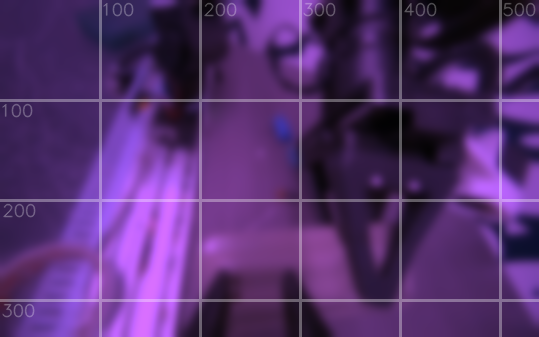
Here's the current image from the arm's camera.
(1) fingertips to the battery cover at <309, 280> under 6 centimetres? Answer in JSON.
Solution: {"answer": true}
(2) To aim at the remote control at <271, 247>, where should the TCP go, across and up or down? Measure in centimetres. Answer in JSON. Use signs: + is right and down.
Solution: {"right_cm": 0.9, "down_cm": -0.5}
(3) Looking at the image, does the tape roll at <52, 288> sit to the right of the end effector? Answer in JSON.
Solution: {"answer": false}
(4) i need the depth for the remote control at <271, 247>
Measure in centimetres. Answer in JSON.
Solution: {"answer_cm": 10.4}
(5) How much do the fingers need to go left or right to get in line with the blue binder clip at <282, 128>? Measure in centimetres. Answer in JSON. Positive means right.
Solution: {"right_cm": 5.6}
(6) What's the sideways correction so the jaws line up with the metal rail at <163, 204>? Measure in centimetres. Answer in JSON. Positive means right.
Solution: {"right_cm": -12.4}
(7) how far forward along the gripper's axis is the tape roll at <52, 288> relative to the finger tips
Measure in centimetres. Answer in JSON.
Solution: {"answer_cm": 5.4}
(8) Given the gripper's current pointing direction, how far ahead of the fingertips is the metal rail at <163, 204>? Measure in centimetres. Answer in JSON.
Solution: {"answer_cm": 14.8}
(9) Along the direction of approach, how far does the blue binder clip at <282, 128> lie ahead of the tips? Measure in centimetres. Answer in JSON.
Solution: {"answer_cm": 31.7}
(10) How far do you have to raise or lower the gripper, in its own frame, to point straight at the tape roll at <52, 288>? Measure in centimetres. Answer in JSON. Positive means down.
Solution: {"down_cm": 8.9}
